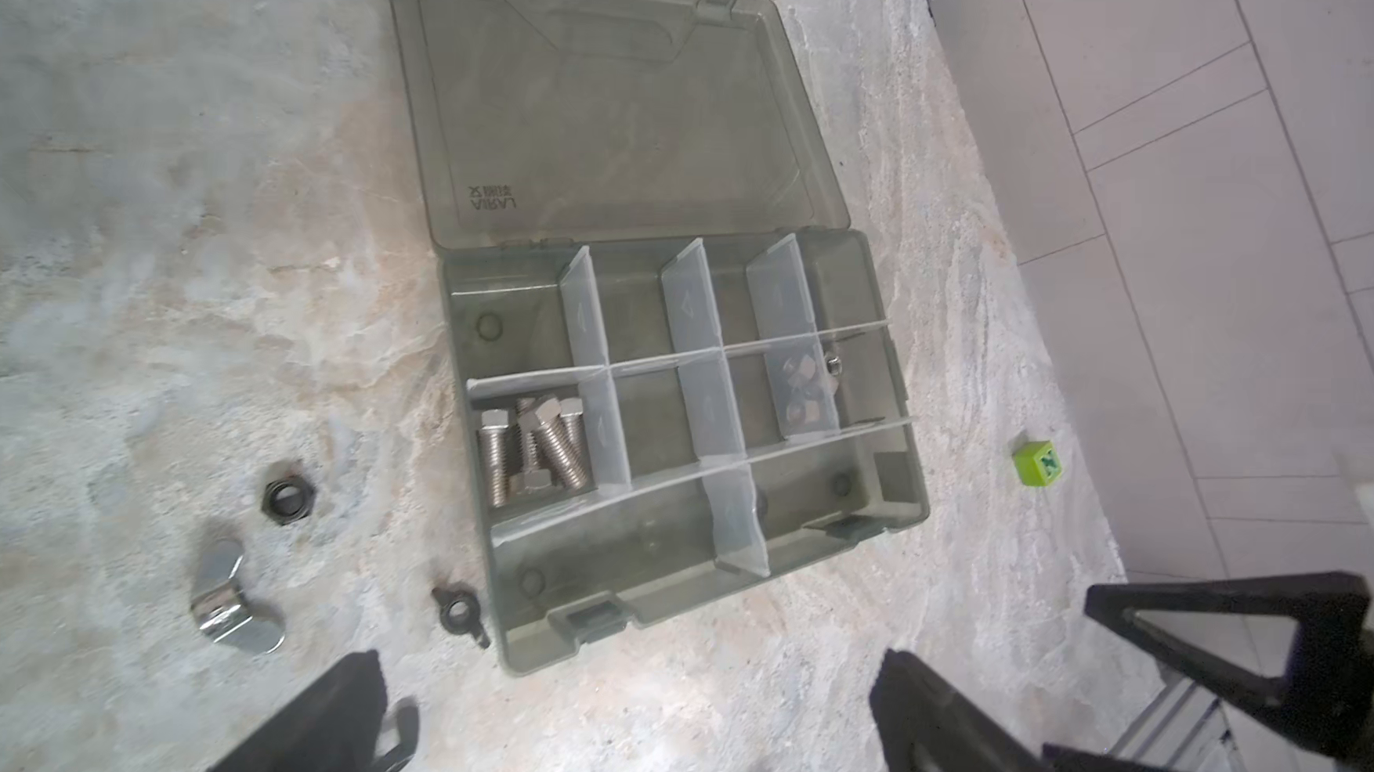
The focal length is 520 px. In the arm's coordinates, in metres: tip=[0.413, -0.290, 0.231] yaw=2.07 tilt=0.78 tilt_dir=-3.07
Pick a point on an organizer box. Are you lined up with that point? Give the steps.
Organizer box: at (633, 550)
Where the gripper would land if lowered vertically: (481, 569)
Gap right in the image ≈ 0.098 m
Gap up in the image ≈ 0.001 m
Image right, in the arm's axes = (cos(yaw), sin(yaw)) = (cos(2.07), sin(2.07)) = (-0.479, 0.878)
Image up, in the arm's axes = (-sin(yaw), cos(yaw)) = (-0.878, -0.479)
Move = gap right × image right + gap up × image up = 0.098 × (-0.479, 0.878) + 0.001 × (-0.878, -0.479) = (-0.048, 0.086) m
Goal = tip + move = (0.413, -0.290) + (-0.048, 0.086) = (0.365, -0.204) m
Distance to move = √((-0.048)² + 0.086²) = 0.098 m
Lined up (within 0.02 m)? 0.098 ≥ 0.02, so no
